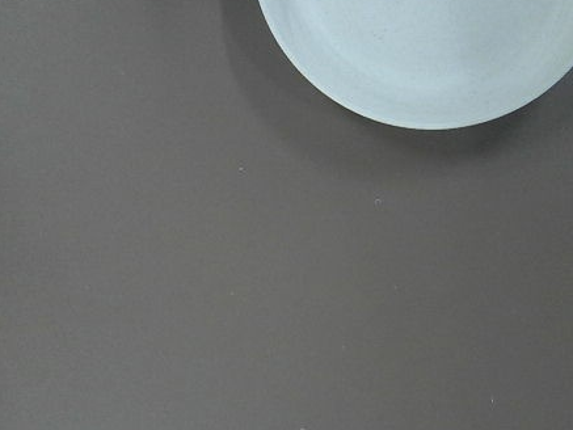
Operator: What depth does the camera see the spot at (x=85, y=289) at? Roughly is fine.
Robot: ~36 centimetres
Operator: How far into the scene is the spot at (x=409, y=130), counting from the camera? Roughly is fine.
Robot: ~35 centimetres
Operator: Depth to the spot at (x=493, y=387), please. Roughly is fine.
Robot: ~34 centimetres
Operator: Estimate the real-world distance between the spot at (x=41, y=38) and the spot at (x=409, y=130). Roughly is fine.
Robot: ~22 centimetres
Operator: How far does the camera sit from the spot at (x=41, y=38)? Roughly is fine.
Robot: ~37 centimetres
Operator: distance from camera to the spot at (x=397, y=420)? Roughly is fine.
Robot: ~35 centimetres
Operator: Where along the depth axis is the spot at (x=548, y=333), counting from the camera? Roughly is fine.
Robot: ~34 centimetres
